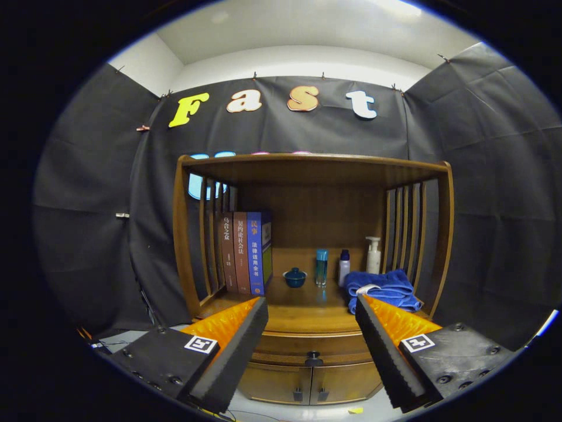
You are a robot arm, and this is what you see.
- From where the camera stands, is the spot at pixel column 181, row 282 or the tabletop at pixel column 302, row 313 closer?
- That would be the spot at pixel column 181, row 282.
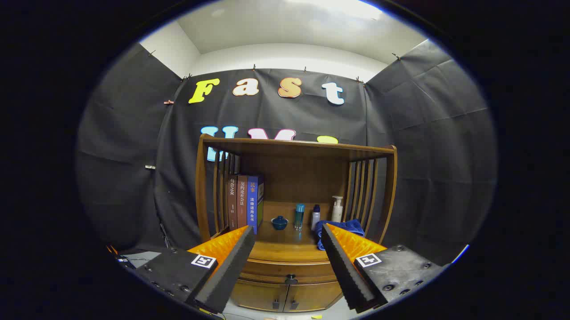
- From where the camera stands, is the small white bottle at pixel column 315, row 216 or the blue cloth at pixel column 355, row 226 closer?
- That would be the blue cloth.
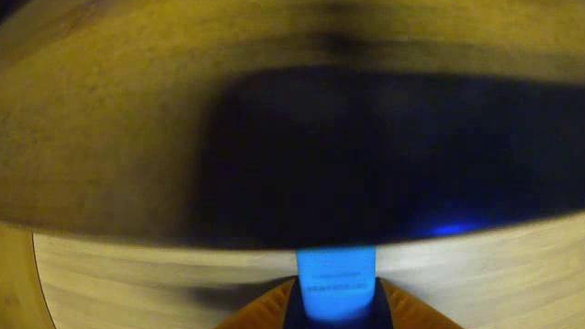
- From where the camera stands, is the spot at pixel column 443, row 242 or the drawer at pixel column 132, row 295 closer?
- That would be the spot at pixel column 443, row 242.
